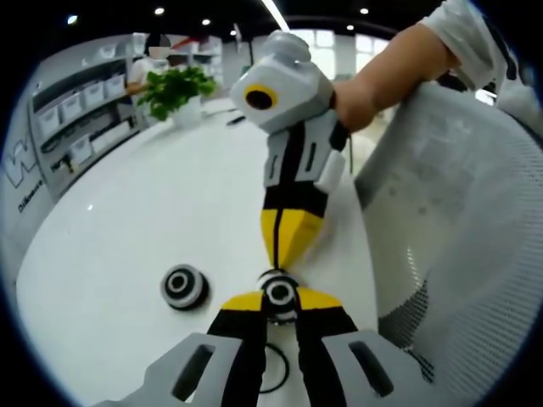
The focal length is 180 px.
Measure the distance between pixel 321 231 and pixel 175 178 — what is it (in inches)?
11.08

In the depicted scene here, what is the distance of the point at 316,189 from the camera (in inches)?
4.97

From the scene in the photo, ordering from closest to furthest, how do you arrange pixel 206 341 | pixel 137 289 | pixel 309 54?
1. pixel 206 341
2. pixel 309 54
3. pixel 137 289

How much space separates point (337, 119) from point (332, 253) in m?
0.121

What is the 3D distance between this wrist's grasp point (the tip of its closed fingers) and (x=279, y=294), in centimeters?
1.3

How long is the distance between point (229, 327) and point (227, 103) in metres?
1.372

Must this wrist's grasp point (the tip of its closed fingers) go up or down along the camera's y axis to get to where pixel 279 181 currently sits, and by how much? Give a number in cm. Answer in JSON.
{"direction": "up", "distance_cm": 8.1}

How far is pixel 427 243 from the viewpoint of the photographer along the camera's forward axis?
139 mm

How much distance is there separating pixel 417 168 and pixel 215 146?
0.416m

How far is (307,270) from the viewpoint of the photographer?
15.5 cm

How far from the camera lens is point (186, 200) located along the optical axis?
246 mm

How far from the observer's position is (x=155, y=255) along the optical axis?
17.0 centimetres

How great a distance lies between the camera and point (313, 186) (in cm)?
12.5

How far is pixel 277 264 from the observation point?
140 millimetres

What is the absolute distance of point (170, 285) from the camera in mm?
123

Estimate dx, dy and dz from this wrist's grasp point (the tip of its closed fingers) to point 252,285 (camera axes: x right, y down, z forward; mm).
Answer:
(-25, 8, 30)

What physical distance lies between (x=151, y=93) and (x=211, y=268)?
762mm

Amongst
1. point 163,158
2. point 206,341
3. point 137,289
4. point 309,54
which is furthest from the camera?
point 163,158

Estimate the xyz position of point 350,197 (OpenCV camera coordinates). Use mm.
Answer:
(99, -15, 229)

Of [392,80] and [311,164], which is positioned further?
[392,80]

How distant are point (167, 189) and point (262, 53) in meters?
4.838

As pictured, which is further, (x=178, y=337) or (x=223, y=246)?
(x=223, y=246)

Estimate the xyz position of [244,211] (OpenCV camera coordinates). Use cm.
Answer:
(-4.0, 0.4, 21.8)

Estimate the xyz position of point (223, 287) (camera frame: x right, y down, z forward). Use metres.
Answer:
(-0.048, 0.070, 0.145)

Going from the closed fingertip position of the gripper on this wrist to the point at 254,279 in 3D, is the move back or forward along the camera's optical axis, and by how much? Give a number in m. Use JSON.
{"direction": "forward", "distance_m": 0.035}

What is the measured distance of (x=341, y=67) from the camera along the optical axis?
11.227 feet

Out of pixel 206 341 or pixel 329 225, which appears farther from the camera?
pixel 329 225
